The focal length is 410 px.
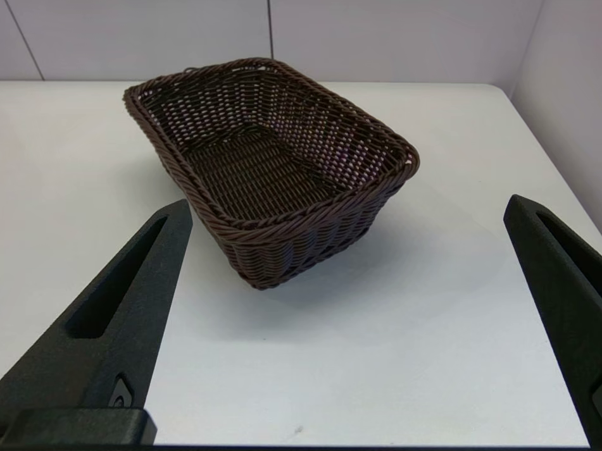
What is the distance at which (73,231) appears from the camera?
1.446 ft

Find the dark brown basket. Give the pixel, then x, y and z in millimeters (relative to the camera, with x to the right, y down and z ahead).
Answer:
(265, 155), at (-44, -88, 517)

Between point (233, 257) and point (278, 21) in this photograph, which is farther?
point (278, 21)

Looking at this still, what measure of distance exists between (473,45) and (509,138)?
0.186 metres

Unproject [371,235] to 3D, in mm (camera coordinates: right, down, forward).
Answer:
(74, 11, 427)

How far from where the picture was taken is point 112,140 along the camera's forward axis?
1.938 ft

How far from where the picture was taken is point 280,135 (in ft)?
1.765

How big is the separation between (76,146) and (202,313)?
368mm

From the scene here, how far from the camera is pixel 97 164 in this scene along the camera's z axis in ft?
1.777

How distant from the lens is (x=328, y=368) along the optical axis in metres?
0.316

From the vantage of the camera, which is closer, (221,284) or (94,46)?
(221,284)

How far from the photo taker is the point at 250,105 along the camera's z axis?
54.6 centimetres

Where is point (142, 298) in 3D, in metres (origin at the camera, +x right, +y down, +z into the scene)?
(-0.034, 0.016, 0.087)

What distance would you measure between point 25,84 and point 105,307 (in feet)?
2.821

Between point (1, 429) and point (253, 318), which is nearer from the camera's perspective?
point (1, 429)

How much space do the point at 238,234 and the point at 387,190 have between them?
0.130 meters

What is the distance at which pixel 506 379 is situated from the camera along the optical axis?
30.5 centimetres

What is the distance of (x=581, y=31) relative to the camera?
0.505 m
